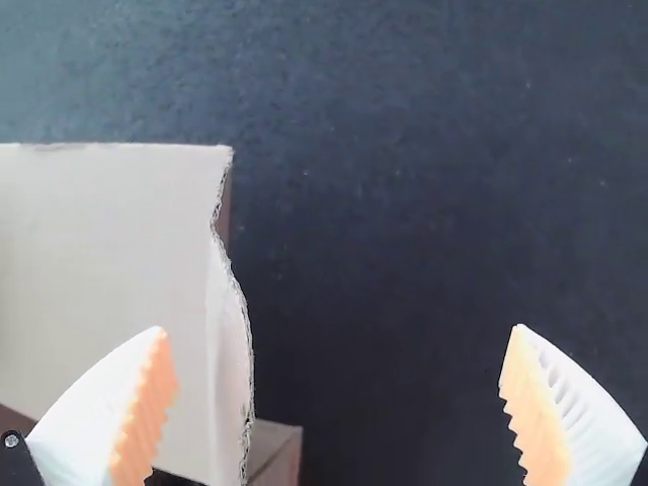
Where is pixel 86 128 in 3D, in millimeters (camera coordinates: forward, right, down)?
(311, -154, -80)

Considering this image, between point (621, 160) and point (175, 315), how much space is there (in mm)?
223

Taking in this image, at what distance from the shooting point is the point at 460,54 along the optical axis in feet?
0.87

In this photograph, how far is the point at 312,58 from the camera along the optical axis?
0.926ft

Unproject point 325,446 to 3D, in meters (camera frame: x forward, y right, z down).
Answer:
(0.275, -0.003, 0.099)

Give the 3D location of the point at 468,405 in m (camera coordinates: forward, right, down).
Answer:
(0.261, 0.068, 0.074)

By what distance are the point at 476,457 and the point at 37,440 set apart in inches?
8.76

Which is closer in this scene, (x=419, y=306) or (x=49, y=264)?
(x=49, y=264)

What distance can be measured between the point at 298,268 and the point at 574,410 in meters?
0.19

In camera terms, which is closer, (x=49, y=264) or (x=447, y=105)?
(x=49, y=264)

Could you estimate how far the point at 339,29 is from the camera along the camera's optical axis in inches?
11.01

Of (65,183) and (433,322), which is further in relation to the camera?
(433,322)

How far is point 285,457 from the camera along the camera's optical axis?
0.28m

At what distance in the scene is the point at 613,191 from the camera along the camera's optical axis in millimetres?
248

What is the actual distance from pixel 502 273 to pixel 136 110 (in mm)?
224

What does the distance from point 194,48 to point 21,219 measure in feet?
0.50

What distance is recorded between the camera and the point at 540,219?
0.840ft

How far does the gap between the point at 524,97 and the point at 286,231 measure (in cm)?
14.1

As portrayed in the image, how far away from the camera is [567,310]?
0.25 metres

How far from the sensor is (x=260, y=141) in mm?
286

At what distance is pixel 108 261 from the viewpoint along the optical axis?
0.629 ft
